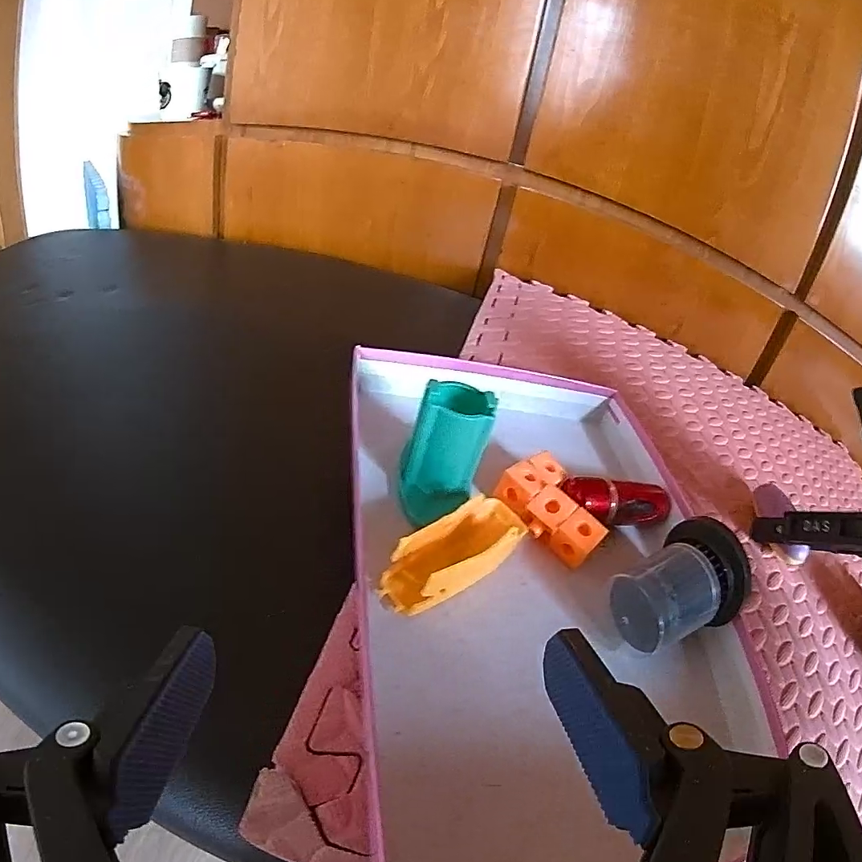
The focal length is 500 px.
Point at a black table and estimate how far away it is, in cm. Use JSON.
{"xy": [101, 419], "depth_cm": 30.8}
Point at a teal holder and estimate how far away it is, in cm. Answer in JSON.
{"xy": [446, 451], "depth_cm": 22.3}
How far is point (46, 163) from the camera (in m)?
1.067
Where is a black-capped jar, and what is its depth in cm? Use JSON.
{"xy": [679, 587], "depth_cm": 18.2}
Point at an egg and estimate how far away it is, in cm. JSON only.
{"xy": [775, 503], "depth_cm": 28.6}
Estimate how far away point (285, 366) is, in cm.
37.1
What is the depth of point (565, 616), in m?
0.214
